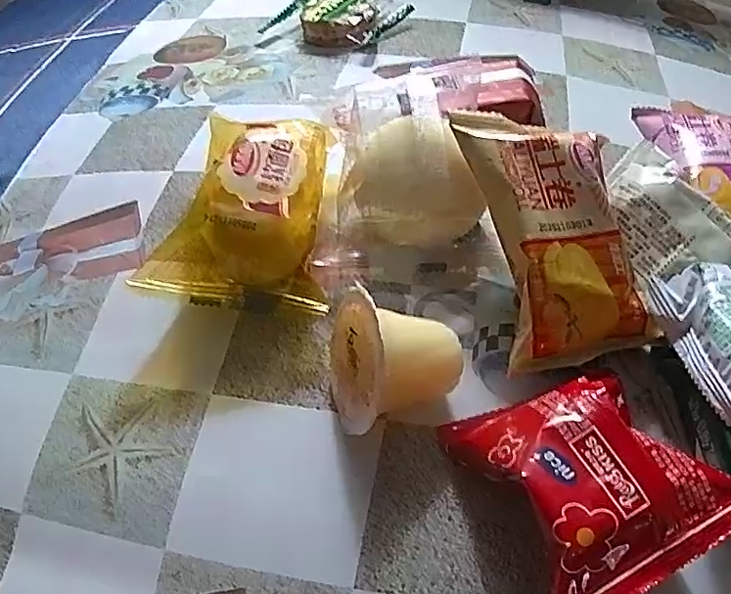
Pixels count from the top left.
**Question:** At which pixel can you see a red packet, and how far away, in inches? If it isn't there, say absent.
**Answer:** (602, 497), 5.7 in

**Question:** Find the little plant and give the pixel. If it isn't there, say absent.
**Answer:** absent

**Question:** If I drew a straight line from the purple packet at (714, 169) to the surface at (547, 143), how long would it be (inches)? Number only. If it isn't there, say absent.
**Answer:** 3.6

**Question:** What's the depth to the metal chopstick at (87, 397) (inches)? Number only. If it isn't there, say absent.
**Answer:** absent

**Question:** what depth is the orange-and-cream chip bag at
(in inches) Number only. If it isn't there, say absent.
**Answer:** 8.0

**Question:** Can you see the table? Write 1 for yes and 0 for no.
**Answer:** 1

